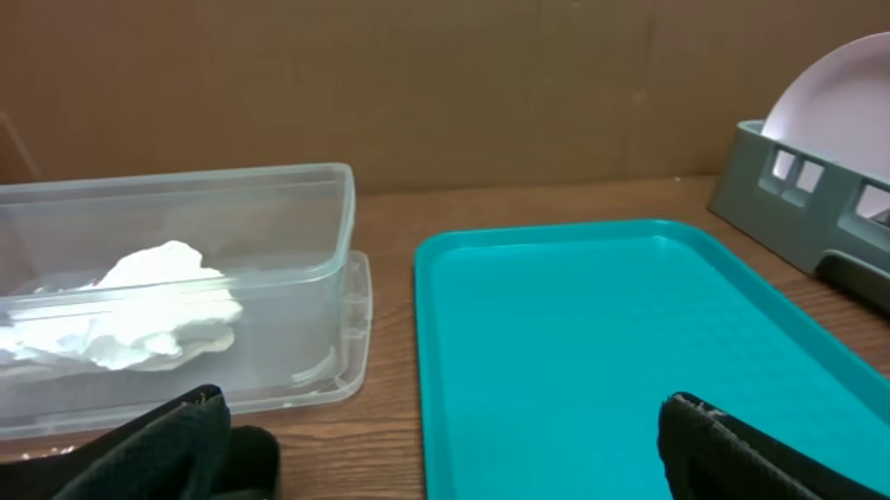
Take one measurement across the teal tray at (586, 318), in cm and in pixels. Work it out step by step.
Real size ≈ 30.6 cm
Edge pixels: (421, 367), (852, 354)
Size in pixels = √((852 − 421)² + (367 − 354)²) = 431 px
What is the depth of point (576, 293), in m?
0.41
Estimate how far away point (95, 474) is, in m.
0.06
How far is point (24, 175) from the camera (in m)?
0.56
